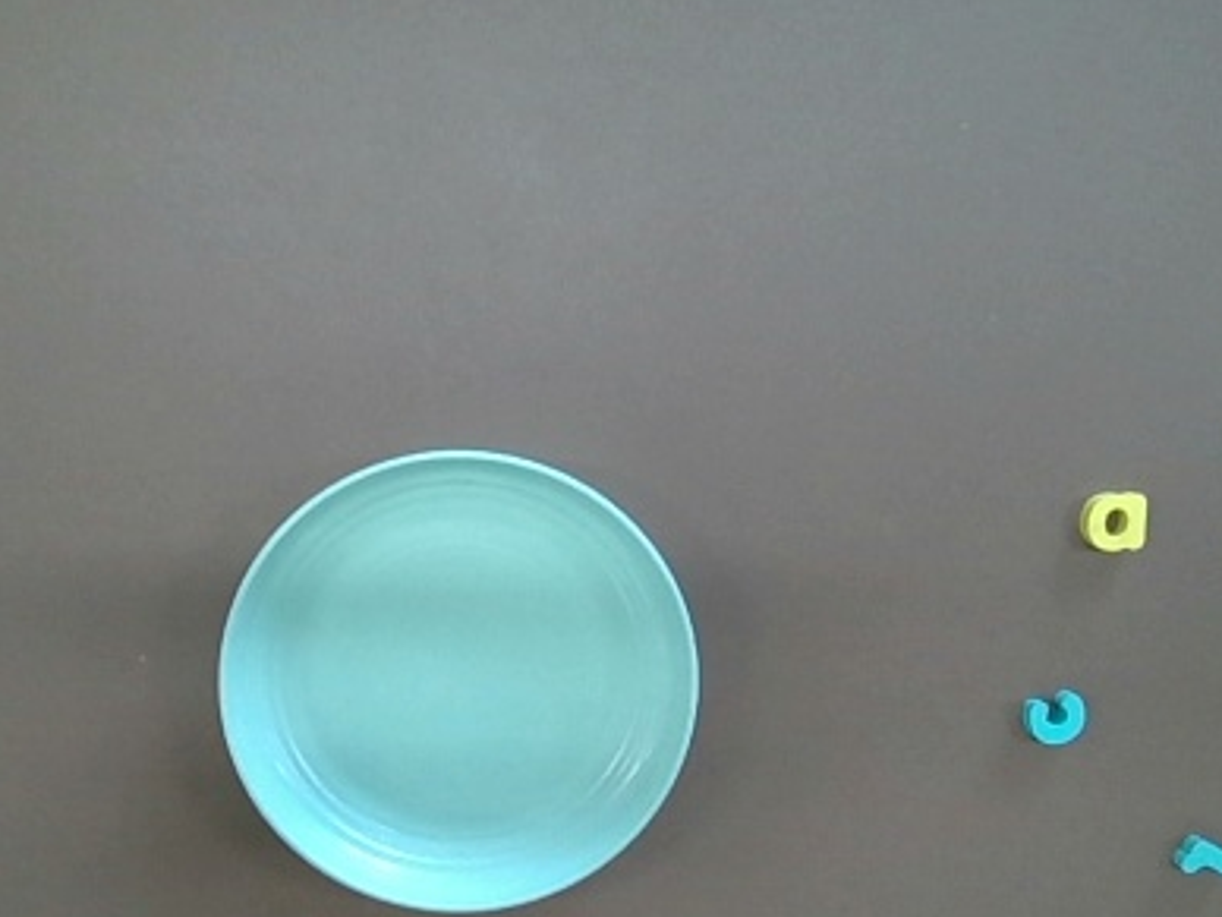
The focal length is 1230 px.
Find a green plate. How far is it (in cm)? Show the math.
Pixel: (461, 685)
Endpoints: (222, 680), (697, 680)
Size in pixels = 697 - 222 = 475 px
Actual size ≈ 19.7 cm
Depth = focal length * actual size / size in pixels = 1230 * 19.7 / 475 = 51.0 cm
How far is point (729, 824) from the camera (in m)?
0.543
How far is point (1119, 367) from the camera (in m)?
0.506
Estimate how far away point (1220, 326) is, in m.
0.503
